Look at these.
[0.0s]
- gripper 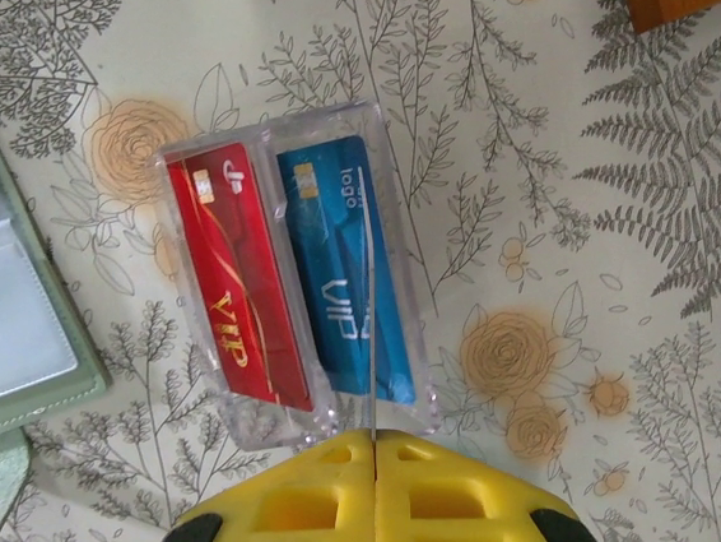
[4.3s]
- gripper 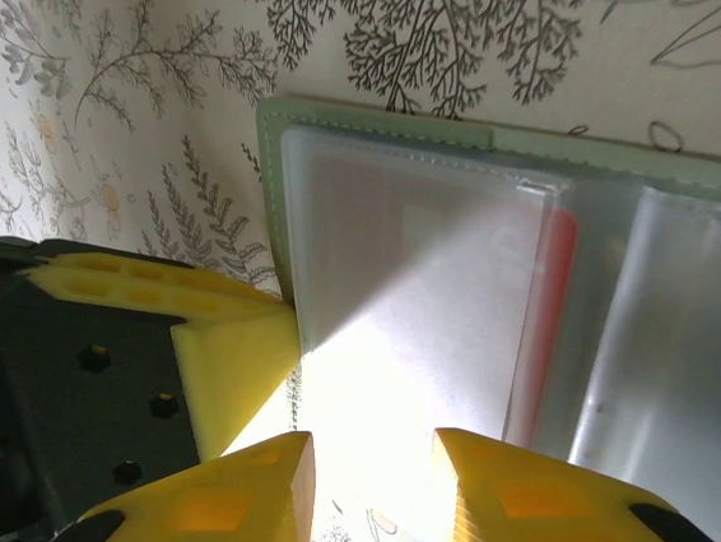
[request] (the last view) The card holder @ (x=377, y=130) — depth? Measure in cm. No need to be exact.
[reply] 10 centimeters
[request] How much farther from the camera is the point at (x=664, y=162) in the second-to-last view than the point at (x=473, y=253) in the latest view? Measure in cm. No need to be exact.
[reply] 13 centimeters
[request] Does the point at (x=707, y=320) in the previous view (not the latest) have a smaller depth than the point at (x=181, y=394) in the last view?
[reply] Nope
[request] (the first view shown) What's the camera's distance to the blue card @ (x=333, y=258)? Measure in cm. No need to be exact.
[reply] 16 centimeters
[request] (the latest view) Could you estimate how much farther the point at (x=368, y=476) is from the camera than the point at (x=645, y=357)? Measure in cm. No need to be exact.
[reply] 7 centimeters
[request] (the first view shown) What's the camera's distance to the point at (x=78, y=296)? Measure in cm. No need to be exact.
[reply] 20 centimeters
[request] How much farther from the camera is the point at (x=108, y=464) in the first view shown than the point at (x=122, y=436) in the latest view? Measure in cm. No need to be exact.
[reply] 11 centimeters
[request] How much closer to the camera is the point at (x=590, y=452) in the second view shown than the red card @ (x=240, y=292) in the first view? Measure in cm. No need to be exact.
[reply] 8 centimeters
